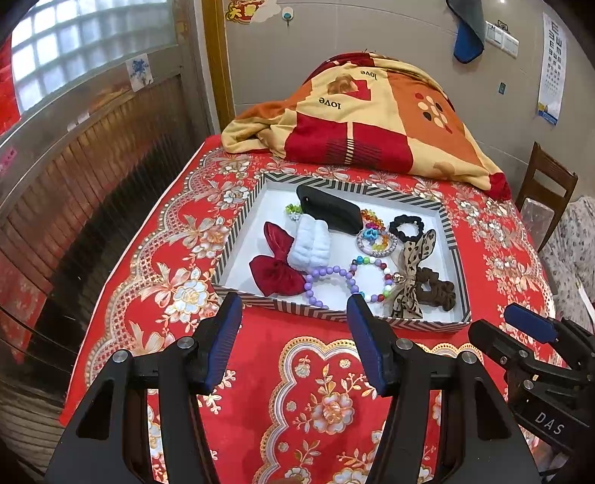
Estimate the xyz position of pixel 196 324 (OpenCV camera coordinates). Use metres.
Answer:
(-0.125, 0.102, 0.259)

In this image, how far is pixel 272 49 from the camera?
0.59 metres

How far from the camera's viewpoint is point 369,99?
1.599 ft

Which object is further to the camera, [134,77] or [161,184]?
[161,184]

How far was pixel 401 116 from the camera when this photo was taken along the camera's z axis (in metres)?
0.48

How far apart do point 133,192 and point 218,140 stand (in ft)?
0.84

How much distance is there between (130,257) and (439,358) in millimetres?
421

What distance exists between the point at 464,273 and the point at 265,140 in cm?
46.6

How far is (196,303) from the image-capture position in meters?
0.28

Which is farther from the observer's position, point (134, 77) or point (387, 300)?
point (134, 77)

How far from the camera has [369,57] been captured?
542mm

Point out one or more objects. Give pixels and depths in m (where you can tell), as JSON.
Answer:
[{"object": "red bow", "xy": [275, 267], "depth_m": 0.278}, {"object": "striped-rim white tray", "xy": [236, 246], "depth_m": 0.320}, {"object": "tablecloth", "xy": [327, 393], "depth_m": 0.213}, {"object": "folded patterned blanket", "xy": [372, 116], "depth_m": 0.471}, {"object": "wooden chair", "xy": [546, 184]}]

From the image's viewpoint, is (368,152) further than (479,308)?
Yes

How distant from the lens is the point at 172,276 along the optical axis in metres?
0.30

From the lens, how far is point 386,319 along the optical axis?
234mm

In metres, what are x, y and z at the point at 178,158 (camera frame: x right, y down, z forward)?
(-0.351, -0.250, 0.599)

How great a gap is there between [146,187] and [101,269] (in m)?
0.23

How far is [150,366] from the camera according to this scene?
6.5 centimetres
